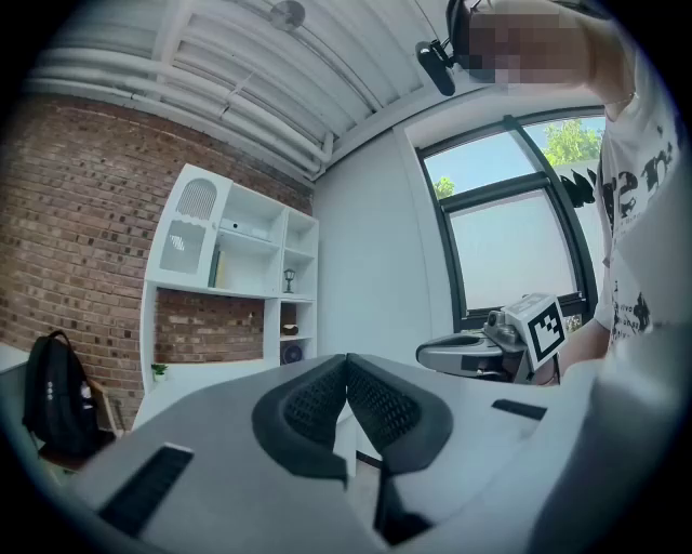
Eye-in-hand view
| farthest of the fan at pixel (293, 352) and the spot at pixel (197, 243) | the fan at pixel (293, 352) |
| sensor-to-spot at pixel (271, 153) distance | 125.3 cm |
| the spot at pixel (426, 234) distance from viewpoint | 91.7 cm |
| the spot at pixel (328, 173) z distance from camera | 165.1 cm |
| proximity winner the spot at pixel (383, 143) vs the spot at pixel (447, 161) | the spot at pixel (447, 161) |
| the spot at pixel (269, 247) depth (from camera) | 103.3 cm |
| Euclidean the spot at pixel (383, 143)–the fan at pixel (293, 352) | 188.1 cm |
